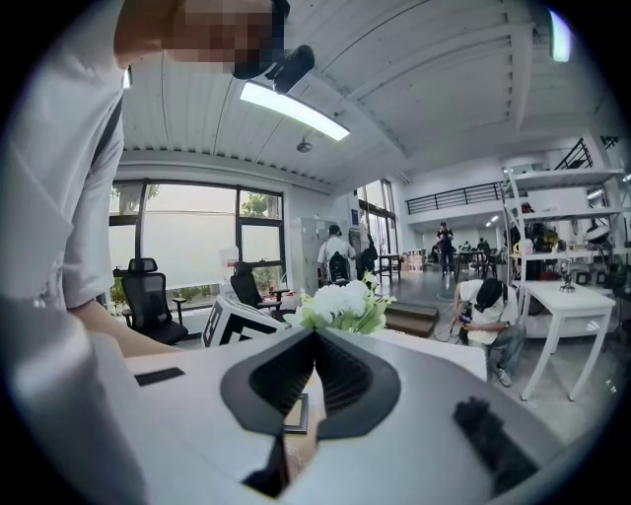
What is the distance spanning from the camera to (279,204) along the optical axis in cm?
302.5

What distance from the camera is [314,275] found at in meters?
2.696

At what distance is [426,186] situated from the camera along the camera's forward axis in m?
4.145

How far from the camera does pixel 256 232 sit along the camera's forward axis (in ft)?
8.984

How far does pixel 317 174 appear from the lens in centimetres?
289.9

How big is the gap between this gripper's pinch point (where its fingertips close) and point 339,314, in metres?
0.133

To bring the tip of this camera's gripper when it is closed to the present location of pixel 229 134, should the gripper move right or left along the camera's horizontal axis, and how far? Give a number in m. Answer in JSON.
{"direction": "left", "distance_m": 1.185}

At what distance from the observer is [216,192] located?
228.1 cm

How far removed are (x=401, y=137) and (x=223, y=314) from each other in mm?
2801

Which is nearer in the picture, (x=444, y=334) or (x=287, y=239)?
(x=444, y=334)

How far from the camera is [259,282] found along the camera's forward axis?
2773mm

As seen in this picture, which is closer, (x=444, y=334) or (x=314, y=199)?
(x=444, y=334)

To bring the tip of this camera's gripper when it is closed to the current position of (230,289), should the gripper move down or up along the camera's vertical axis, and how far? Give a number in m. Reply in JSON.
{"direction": "down", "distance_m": 0.430}

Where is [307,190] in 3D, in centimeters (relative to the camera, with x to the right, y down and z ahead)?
(-20.9, -139.4, 314.0)

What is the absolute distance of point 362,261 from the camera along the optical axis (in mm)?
3408

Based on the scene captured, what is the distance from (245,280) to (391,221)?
4711 millimetres

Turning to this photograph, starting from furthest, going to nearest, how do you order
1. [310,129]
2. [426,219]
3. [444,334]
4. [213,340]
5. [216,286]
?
[426,219] > [216,286] > [310,129] > [444,334] > [213,340]

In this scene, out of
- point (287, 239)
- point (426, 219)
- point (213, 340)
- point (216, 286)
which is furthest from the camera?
point (426, 219)

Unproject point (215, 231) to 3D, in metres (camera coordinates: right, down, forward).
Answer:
(-1.778, -0.396, 2.310)

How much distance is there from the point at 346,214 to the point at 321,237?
4.789 ft

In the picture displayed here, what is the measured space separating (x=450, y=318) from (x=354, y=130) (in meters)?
3.044

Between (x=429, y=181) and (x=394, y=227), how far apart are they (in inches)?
80.47

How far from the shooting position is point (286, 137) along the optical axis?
1.793m

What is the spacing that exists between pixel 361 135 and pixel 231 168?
210.7cm

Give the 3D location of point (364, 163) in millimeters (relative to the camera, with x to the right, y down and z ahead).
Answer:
(913, -1734, 2520)

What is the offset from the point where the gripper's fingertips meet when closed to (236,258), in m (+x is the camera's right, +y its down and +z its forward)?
(-1.130, 0.020, 1.847)

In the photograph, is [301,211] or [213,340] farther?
[301,211]
